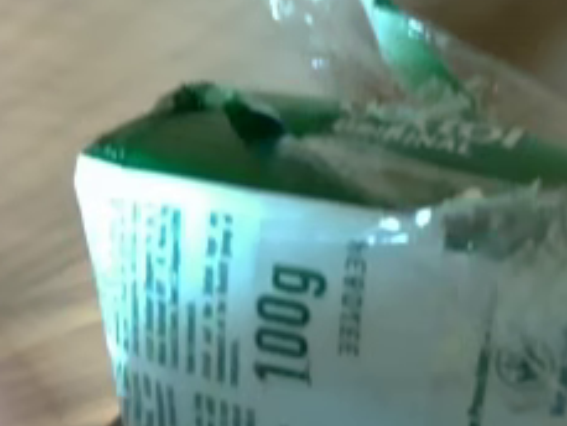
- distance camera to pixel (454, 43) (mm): 142
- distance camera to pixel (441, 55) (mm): 145
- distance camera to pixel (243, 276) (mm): 69
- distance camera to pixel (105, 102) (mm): 173
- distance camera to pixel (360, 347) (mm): 68
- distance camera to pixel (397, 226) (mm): 65
